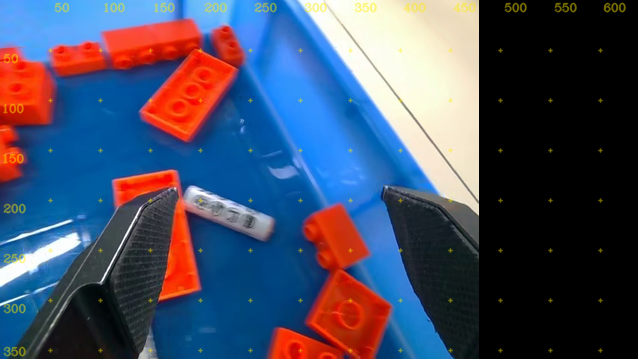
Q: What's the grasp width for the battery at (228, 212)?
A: 1.3 cm
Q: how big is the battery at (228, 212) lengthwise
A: 4.9 cm
